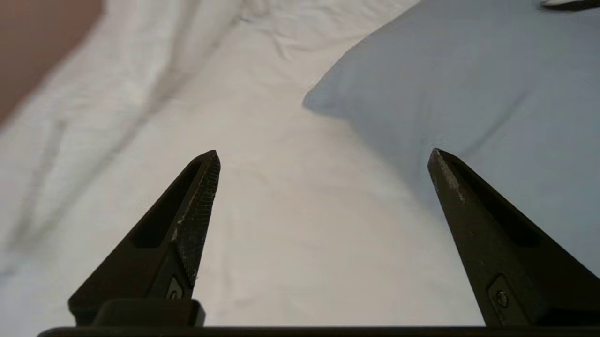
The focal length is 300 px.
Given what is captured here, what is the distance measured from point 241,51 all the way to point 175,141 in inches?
11.74

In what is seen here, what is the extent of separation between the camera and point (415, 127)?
318 mm

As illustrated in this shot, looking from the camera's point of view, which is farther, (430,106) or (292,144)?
(292,144)

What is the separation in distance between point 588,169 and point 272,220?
0.42m

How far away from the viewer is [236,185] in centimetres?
62.0

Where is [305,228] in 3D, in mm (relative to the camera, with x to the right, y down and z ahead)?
(9, 100, 497)

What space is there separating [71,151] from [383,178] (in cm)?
97.2

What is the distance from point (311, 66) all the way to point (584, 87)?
0.48 meters

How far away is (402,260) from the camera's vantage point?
401 millimetres

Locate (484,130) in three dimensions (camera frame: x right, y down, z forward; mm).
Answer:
(166, -34, 266)

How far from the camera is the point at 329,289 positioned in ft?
1.44

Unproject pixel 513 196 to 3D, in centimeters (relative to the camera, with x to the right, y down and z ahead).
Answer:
(17.6, 2.3, 24.3)

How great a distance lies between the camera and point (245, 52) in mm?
782

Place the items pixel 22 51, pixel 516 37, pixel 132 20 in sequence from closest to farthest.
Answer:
pixel 516 37 < pixel 132 20 < pixel 22 51

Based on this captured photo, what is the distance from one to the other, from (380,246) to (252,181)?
0.941 feet

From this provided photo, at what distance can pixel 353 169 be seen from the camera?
1.615 ft

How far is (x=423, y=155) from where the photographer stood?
0.32m

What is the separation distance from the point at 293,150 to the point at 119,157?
65.5 centimetres

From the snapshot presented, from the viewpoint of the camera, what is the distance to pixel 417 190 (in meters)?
0.42

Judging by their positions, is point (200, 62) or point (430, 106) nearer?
point (430, 106)

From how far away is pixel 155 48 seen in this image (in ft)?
2.53

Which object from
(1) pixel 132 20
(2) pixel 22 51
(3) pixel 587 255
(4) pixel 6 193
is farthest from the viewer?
(2) pixel 22 51

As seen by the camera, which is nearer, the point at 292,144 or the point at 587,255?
the point at 587,255
